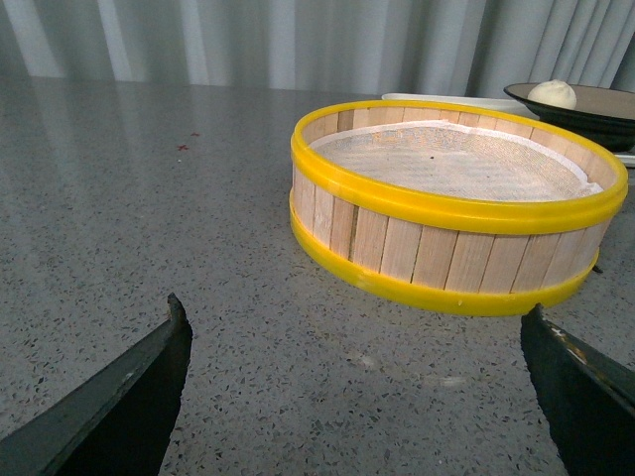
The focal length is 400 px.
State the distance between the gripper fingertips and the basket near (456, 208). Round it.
4 inches

